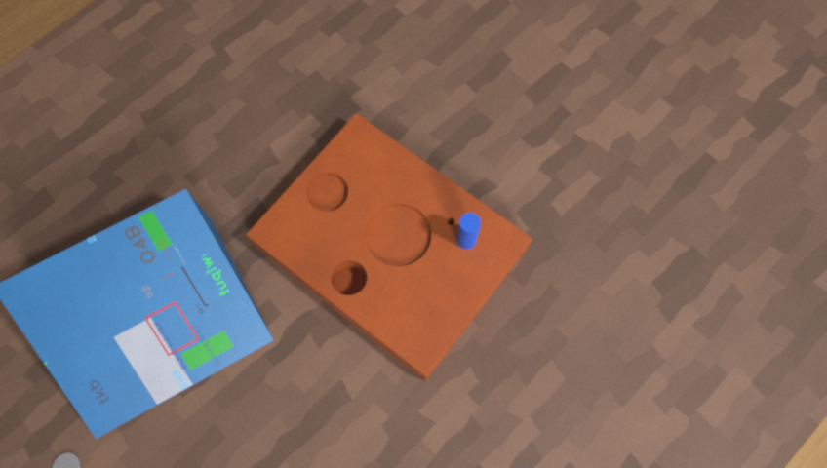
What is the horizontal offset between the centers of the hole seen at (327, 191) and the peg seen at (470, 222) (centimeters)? 12
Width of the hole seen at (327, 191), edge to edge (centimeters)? 3
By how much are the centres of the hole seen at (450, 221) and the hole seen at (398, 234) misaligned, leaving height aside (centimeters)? 4
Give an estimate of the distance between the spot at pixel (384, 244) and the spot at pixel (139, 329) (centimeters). 20
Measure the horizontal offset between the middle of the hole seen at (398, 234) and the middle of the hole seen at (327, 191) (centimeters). 7
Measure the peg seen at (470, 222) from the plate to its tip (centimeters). 4
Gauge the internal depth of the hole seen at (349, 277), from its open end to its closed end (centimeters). 2
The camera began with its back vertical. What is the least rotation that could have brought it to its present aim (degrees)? 71
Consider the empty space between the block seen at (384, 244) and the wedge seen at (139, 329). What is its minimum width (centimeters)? 2
